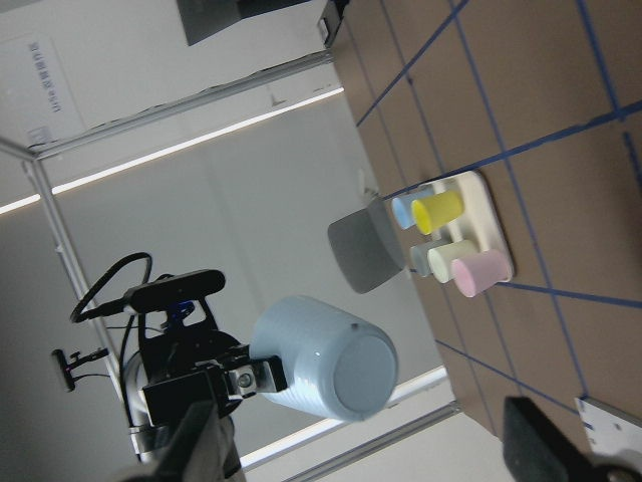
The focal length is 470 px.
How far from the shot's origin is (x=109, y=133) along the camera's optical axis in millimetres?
1438

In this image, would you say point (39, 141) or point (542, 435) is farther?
point (39, 141)

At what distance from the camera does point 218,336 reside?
0.407m

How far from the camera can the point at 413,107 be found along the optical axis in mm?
866

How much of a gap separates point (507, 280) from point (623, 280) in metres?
0.248

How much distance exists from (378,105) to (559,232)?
0.497 m

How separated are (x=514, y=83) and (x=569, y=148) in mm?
111

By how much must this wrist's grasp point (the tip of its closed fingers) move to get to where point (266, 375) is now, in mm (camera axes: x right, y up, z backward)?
(-50, -33, -154)

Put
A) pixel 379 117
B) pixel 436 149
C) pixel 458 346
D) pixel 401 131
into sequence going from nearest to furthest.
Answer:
pixel 436 149 → pixel 401 131 → pixel 379 117 → pixel 458 346

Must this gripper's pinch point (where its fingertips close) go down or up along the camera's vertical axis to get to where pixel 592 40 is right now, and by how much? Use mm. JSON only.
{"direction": "up", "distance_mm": 263}

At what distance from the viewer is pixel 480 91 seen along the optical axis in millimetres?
668

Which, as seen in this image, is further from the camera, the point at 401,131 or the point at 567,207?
the point at 401,131

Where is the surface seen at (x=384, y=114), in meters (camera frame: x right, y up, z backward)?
(0.130, 0.267, -0.988)

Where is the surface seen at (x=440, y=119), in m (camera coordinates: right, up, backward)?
(0.202, 0.207, -0.799)

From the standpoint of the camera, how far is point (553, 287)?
2.288 ft

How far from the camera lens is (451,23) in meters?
0.666

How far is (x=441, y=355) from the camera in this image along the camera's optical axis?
1.231 meters

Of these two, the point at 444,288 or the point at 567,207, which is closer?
the point at 567,207

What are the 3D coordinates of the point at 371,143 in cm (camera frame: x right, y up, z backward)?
(11.6, 23.4, -111.3)

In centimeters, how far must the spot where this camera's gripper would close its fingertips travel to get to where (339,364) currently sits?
13.1

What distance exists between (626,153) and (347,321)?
0.383 metres

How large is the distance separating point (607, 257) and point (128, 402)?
1.817 ft

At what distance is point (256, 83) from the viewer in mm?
1490

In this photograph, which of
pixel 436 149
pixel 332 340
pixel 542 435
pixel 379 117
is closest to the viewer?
pixel 542 435

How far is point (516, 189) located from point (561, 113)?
0.156 m

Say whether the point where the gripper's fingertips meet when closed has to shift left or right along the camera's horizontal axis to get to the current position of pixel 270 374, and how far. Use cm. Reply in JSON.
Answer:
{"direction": "left", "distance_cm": 4.7}

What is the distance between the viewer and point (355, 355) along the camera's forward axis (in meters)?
0.294
